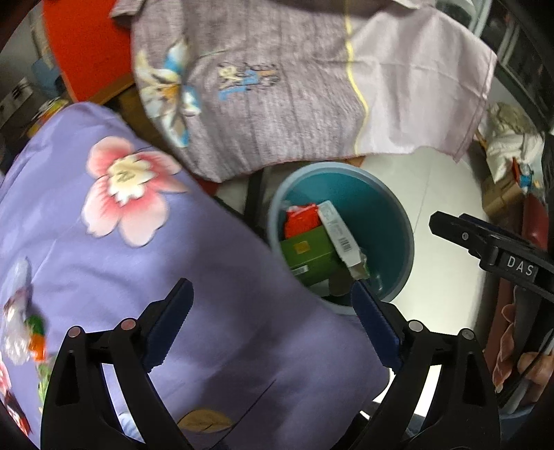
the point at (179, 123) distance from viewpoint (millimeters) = 405
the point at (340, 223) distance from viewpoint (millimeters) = 349
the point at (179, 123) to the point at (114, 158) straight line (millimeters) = 260
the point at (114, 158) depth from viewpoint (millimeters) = 192
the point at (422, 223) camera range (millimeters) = 812
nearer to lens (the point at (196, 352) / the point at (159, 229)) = point at (196, 352)
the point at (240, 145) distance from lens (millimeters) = 350
